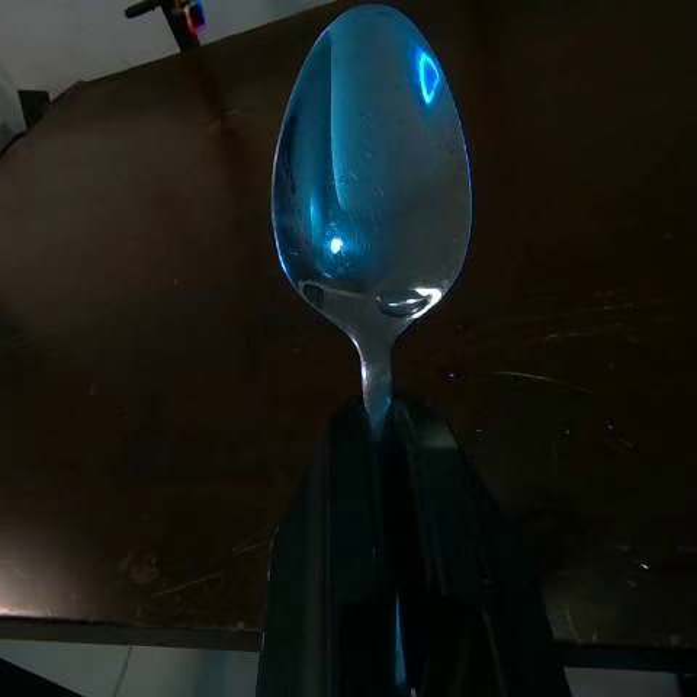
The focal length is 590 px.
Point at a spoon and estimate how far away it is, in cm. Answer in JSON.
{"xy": [369, 177], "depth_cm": 12.1}
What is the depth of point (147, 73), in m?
0.804
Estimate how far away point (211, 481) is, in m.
0.212
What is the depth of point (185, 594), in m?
0.184
